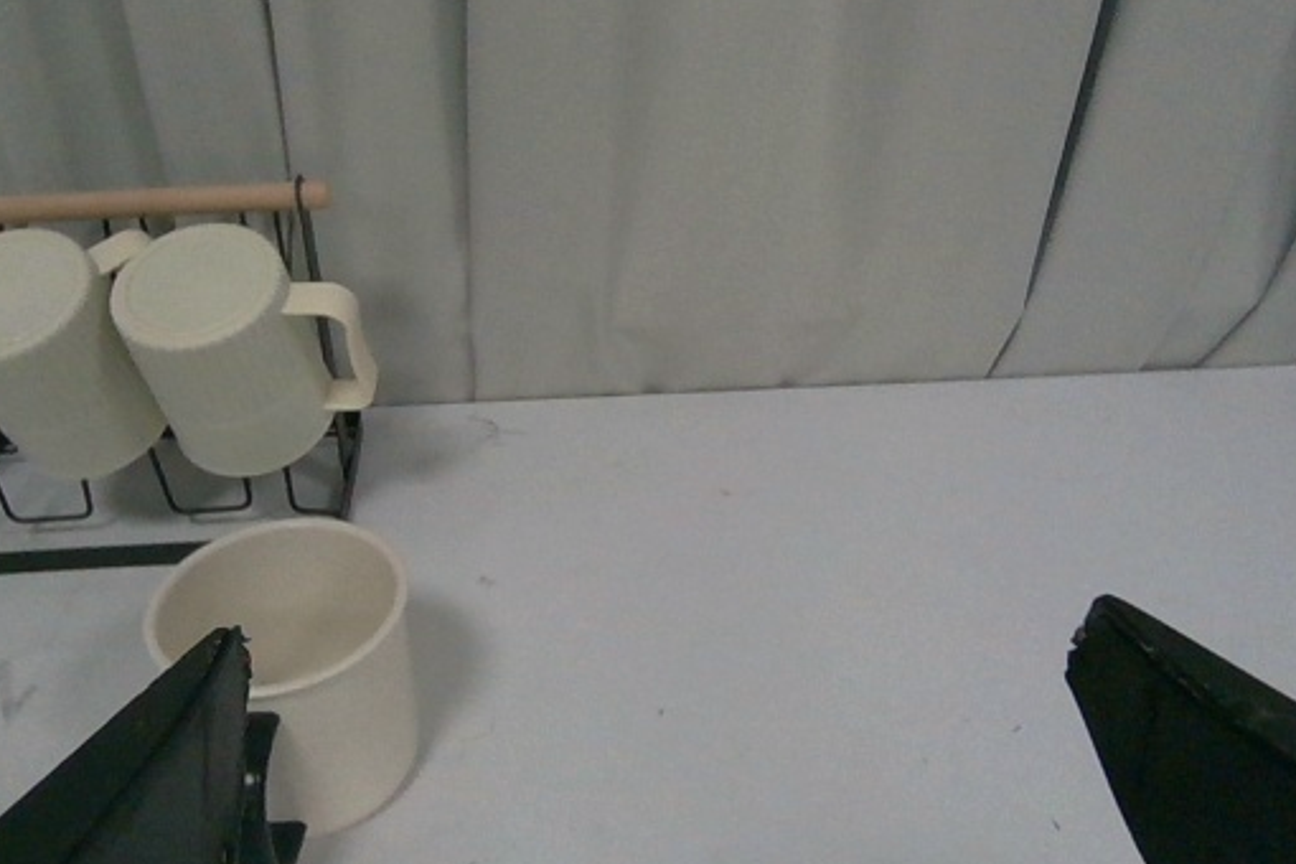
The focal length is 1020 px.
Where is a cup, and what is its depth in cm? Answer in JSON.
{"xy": [313, 585], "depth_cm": 42.1}
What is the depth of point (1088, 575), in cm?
50.5
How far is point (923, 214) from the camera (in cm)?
58.3
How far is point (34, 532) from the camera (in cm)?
54.5
